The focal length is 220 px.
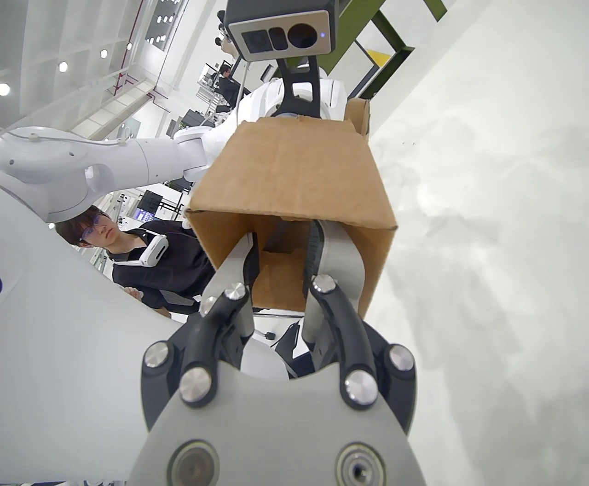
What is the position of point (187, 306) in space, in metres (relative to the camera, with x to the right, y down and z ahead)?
(-0.454, 0.336, 1.064)

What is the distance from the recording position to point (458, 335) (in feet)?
0.820

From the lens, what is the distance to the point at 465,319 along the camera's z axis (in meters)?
0.248

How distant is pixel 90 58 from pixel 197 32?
2.368m

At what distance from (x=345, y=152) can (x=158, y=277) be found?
1059mm

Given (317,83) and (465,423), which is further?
(465,423)

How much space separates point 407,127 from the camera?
0.412 m

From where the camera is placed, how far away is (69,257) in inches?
9.47

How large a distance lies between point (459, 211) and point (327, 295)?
1.043ft

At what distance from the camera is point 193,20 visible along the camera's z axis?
4638 mm

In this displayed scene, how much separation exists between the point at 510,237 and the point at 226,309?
327mm

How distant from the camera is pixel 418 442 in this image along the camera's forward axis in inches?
9.56

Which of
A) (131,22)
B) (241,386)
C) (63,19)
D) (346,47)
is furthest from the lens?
(131,22)

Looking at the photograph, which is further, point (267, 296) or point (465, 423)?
point (465, 423)

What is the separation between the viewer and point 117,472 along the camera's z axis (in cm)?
22.6

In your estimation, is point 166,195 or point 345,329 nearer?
point 345,329

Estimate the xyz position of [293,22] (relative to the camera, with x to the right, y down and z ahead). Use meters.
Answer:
(0.007, -0.124, 0.120)

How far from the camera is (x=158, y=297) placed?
100.8cm

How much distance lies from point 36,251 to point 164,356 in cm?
25.3

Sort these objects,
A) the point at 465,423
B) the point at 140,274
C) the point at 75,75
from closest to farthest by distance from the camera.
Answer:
1. the point at 465,423
2. the point at 140,274
3. the point at 75,75

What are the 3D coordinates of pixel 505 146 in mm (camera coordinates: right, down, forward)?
(295, -120, 263)

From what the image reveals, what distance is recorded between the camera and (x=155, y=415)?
0.055 m

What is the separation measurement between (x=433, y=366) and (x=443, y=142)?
0.333 metres
